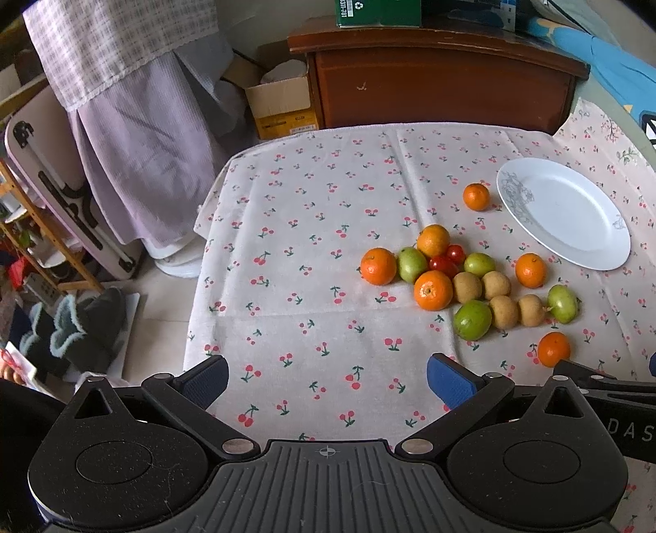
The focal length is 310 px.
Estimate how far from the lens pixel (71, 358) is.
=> Its depth is about 48.9 cm.
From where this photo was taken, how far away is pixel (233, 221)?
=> Roughly 33.9 cm.
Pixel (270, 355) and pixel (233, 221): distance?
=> Around 17.6 cm, point to point.
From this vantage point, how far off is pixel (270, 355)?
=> 23.8 cm from the camera.
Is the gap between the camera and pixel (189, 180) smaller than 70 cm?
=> Yes
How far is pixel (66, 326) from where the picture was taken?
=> I'd estimate 48.7 cm.
